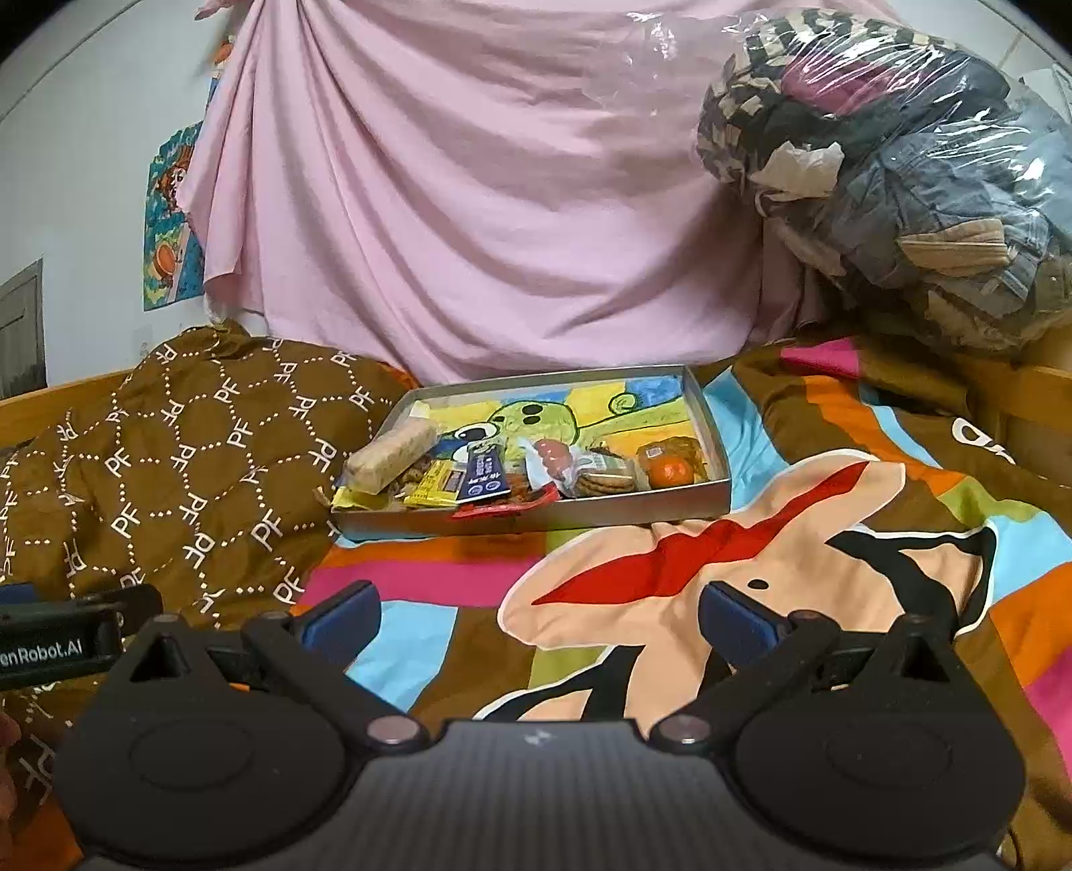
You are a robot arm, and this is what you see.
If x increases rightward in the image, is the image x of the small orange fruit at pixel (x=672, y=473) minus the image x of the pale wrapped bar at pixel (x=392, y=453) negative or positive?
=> positive
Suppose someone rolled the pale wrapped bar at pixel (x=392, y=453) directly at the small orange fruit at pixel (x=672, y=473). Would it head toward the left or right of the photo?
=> right
